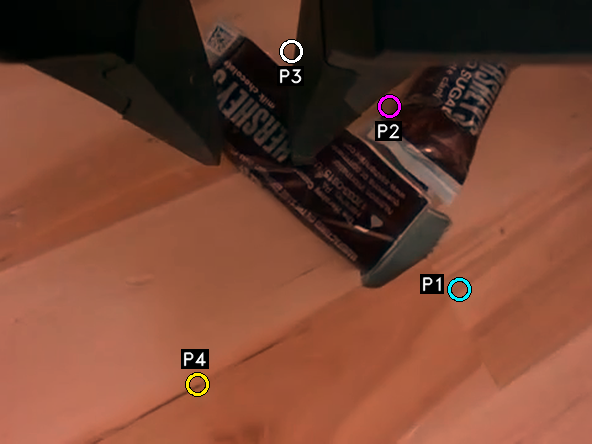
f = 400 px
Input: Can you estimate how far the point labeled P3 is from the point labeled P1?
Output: 3.5 inches.
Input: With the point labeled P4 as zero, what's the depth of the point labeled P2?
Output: 1.1 inches.
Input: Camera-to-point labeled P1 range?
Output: 4.5 inches.
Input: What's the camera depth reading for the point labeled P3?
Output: 5.0 inches.
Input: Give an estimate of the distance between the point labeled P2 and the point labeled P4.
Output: 3.8 inches.
